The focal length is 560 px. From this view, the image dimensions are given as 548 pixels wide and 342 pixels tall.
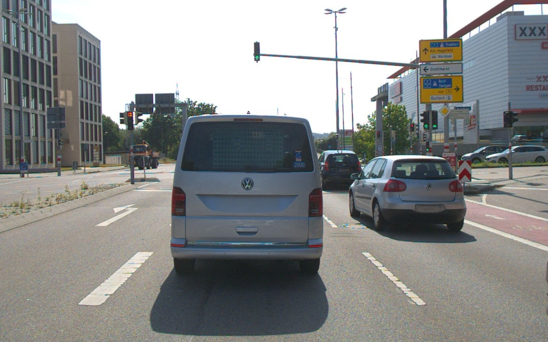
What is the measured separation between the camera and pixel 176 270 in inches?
258

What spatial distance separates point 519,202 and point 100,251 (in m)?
12.9

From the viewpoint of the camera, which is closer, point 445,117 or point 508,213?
point 508,213

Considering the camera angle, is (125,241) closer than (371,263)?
No

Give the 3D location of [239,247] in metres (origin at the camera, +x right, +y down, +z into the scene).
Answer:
(-0.38, 0.81, 6.21)

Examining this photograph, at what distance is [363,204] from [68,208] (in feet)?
24.6

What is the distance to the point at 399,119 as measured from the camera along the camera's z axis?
7247 cm

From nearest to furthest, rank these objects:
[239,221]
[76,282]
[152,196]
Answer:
[239,221] → [76,282] → [152,196]

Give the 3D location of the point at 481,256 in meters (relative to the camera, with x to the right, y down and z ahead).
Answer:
(3.09, 1.21, 8.40)

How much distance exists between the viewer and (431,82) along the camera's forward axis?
25.9m

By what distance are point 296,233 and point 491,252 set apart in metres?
4.00

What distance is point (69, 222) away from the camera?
12.2 metres

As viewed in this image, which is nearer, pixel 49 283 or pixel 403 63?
pixel 49 283

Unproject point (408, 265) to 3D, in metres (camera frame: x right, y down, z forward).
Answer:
(1.85, 1.24, 7.77)

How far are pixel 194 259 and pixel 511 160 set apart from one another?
1559 inches

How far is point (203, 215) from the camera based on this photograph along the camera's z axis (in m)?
6.19

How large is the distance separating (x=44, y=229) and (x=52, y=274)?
4.41m

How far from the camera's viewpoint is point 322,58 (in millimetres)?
25906

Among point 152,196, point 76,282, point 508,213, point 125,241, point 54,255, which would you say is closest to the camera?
point 76,282

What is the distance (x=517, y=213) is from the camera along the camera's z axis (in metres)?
14.1

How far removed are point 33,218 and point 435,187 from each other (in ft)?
27.7

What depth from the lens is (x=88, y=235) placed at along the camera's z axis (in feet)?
33.9

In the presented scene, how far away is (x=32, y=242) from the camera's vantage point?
31.0 feet
